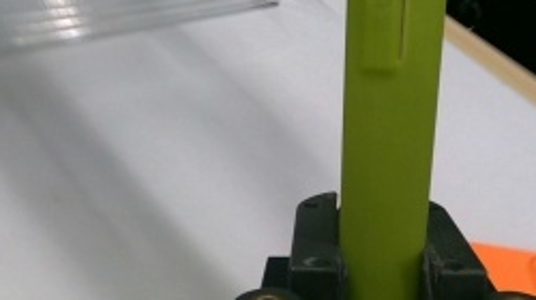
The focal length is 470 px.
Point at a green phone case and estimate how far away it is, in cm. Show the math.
Location: (389, 174)
Opposite edges: (342, 195), (427, 198)
Apparent size = √((427 - 342)² + (198 - 195)²) = 85 px
True size ≈ 1.4 cm
Distance = focal length × true size / apparent size = 470 × 1.4 / 85 = 7.7 cm
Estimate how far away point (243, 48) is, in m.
0.301
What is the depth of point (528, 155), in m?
0.316
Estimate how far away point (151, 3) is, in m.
0.303
